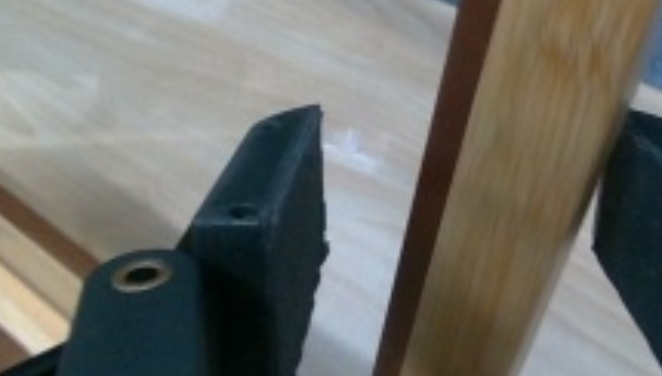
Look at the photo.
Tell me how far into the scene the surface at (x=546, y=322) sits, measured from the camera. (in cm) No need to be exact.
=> 26 cm
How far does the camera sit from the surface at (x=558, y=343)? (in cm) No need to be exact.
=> 25 cm
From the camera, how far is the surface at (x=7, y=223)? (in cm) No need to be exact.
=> 21 cm
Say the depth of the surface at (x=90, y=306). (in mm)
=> 67 mm
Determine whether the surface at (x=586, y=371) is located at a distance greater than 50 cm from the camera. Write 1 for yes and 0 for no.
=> 0
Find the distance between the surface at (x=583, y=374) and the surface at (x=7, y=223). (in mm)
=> 201 mm
